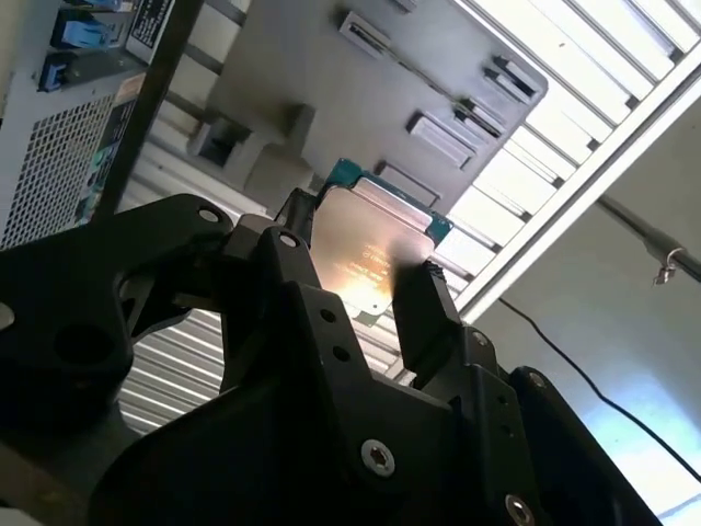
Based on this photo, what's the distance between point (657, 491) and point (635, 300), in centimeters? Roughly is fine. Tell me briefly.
Best guess: 130 centimeters.
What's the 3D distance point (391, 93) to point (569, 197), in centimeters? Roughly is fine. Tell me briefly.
Roughly 19 centimeters in a straight line.
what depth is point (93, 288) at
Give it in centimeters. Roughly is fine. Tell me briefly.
Roughly 7 centimeters from the viewpoint.
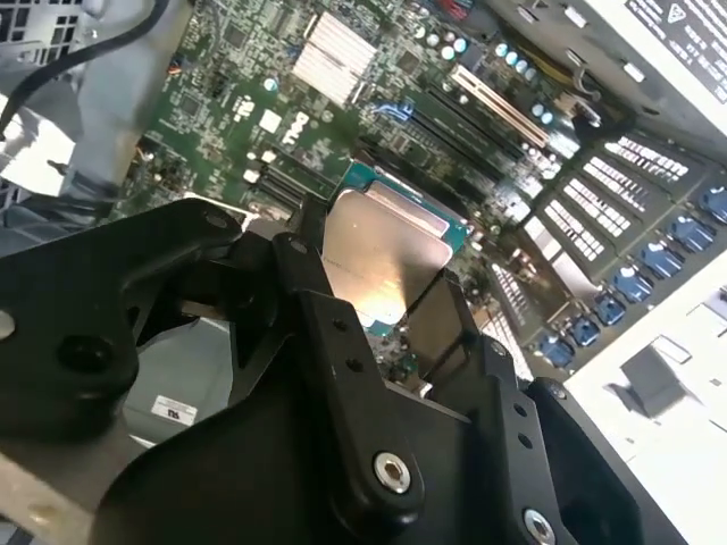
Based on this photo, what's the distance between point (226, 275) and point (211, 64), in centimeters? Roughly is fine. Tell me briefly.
Best guess: 26 centimeters.
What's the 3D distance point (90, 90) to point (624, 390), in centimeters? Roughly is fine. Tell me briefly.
Roughly 58 centimeters in a straight line.
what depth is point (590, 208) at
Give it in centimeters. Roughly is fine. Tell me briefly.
Roughly 31 centimeters from the viewpoint.
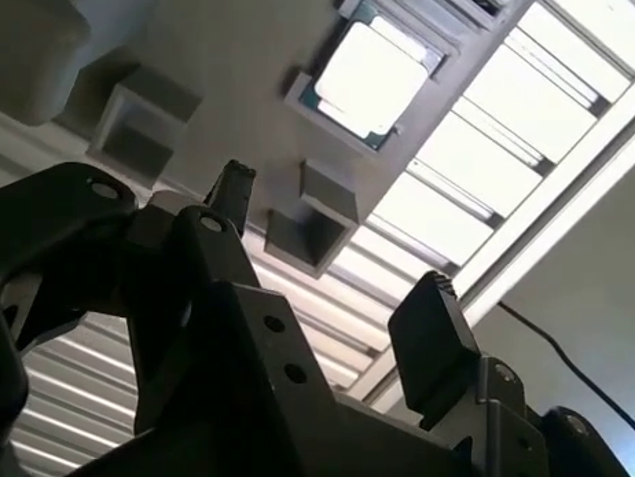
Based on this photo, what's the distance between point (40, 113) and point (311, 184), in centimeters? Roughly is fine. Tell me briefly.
Best guess: 15 centimeters.
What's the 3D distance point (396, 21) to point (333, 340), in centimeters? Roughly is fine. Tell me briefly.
Roughly 20 centimeters in a straight line.
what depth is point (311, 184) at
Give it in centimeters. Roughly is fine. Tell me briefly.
Roughly 27 centimeters from the viewpoint.
